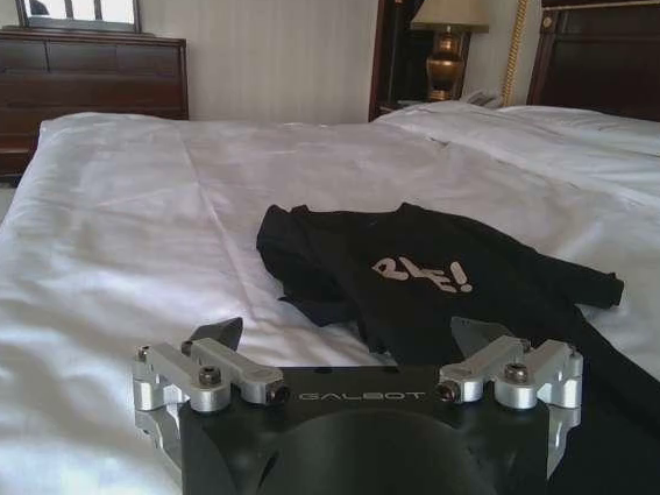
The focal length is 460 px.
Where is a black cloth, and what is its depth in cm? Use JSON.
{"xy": [410, 268], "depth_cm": 57.1}
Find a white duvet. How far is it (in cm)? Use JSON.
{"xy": [123, 247], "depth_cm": 58.9}
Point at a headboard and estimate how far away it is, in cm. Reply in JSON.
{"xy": [615, 55], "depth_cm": 190.1}
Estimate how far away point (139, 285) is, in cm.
50.2
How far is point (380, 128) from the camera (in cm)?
166.0
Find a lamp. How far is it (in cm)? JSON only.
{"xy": [452, 11], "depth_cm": 240.7}
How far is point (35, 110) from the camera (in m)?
2.61
